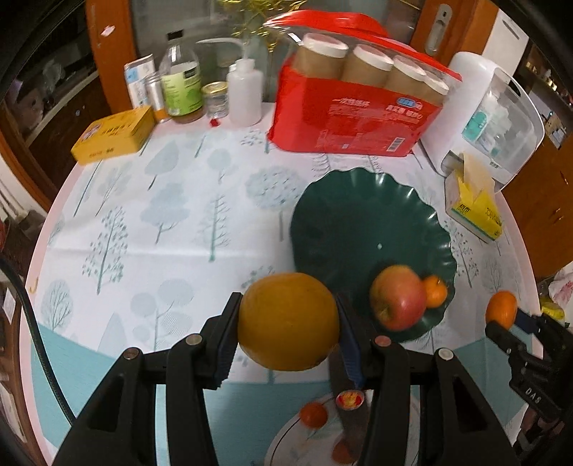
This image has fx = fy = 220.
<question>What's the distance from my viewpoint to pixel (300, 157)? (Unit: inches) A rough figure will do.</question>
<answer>13 in.</answer>
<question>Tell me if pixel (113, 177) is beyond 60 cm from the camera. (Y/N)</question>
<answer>N.</answer>
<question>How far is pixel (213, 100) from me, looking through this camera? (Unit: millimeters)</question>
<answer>333 mm.</answer>
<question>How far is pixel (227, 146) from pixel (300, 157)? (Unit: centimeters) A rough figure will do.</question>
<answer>12 cm.</answer>
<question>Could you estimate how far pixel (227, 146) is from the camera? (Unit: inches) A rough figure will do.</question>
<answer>13 in.</answer>
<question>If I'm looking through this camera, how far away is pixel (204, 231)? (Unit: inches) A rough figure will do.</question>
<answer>10 in.</answer>
